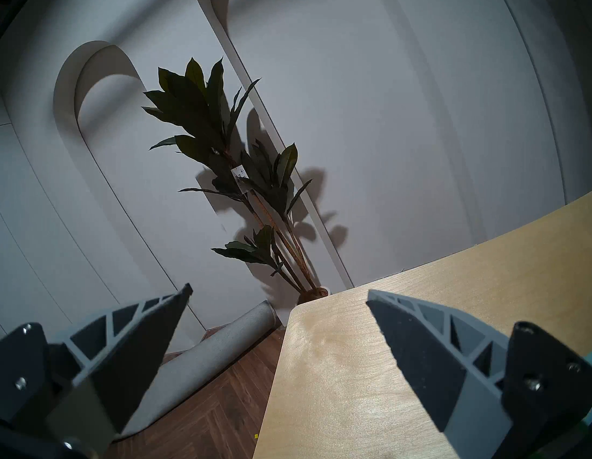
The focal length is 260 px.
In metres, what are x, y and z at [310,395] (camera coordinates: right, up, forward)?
(0.019, -0.203, 0.308)

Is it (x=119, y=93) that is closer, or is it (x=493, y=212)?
(x=493, y=212)

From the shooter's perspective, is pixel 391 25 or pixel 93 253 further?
pixel 93 253

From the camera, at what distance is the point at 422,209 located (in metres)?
1.50

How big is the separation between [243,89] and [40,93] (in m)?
1.55

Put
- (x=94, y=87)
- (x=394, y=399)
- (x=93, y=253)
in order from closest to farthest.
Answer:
1. (x=394, y=399)
2. (x=94, y=87)
3. (x=93, y=253)

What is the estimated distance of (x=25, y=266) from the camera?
136.6 cm

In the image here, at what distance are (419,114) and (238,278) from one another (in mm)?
1534

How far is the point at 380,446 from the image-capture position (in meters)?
0.22

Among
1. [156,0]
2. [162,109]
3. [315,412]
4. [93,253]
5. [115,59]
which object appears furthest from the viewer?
[93,253]

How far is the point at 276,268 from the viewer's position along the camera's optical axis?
1.34m

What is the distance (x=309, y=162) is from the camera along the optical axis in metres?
1.50

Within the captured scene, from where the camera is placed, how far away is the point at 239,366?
5.200 feet

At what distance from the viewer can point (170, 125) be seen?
151.6 cm

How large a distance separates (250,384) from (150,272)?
1.12 m

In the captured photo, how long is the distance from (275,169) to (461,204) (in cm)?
106.2

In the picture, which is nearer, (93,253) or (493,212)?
(493,212)

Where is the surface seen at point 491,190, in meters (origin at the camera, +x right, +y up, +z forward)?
(0.989, 0.192, 1.244)

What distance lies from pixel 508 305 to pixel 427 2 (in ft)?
4.34

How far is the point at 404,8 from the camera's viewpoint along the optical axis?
0.99 m

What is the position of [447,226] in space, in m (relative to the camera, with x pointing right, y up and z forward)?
(0.887, 0.013, 1.505)

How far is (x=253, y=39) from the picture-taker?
1.28 m

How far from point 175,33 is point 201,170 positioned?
72.2 cm
